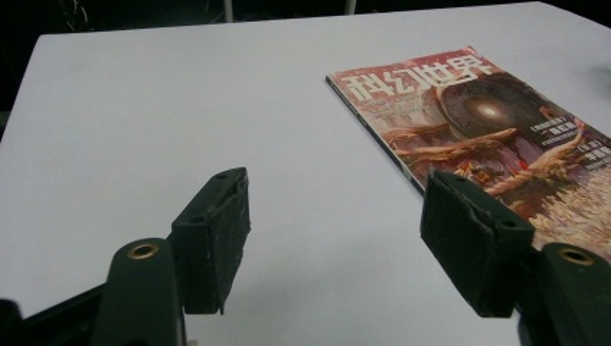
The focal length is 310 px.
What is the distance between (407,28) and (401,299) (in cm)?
39.4

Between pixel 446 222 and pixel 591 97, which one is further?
pixel 591 97

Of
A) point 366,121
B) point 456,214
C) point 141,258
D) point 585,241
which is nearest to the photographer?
point 141,258

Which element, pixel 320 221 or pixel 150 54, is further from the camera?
pixel 150 54

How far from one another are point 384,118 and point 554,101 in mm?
205

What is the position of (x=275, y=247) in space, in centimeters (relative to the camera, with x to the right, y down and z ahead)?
(-1.7, 4.3, 18.2)

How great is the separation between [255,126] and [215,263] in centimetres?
19.7

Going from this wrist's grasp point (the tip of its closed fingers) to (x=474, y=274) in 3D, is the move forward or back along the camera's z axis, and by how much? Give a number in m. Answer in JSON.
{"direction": "back", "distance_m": 0.038}

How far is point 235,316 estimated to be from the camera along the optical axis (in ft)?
0.505

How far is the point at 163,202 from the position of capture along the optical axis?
0.649 feet

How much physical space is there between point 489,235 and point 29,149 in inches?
11.13

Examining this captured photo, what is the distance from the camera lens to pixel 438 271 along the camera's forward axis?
0.179 metres

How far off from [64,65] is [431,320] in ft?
1.233

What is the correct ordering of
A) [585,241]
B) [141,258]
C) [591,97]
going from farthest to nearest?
[591,97], [585,241], [141,258]

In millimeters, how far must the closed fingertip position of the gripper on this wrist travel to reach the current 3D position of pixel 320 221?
87

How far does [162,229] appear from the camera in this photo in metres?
0.184

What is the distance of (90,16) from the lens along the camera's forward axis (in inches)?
54.55

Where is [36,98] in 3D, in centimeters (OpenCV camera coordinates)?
(-22.6, -6.3, 26.1)

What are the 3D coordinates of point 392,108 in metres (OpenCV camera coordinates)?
(0.078, -0.058, 0.281)

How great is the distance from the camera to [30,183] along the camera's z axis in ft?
0.654

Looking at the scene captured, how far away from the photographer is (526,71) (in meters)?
0.371

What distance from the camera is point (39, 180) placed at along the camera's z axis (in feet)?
0.661

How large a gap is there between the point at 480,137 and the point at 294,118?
0.157m

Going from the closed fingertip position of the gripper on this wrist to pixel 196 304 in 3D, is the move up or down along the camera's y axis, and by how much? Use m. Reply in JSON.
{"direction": "down", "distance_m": 0.023}

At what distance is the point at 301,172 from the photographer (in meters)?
0.226

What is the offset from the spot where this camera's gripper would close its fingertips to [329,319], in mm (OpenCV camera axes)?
(2, 66, 43)

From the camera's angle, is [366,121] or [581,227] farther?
[366,121]
